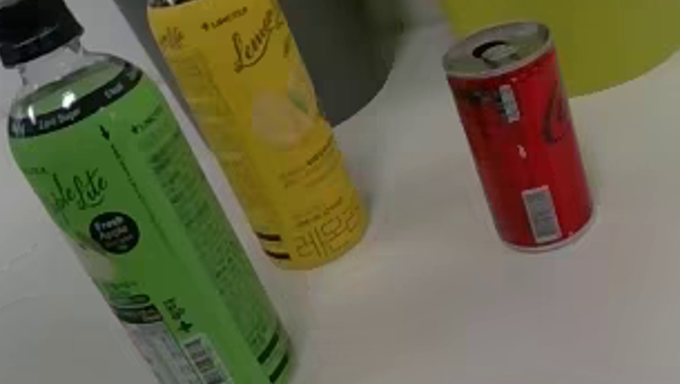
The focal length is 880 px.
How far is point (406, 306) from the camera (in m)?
0.44
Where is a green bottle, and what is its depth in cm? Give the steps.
Position in the image: (143, 235)
Edge pixels: (68, 237), (199, 165)
Size in pixels = √((199 − 68)² + (237 − 165)²) = 149 px
Real size ≈ 5.9 cm
Depth = focal length × real size / size in pixels = 880 × 5.9 / 149 = 34.8 cm
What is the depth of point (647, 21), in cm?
54.7
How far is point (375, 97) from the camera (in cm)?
66.0
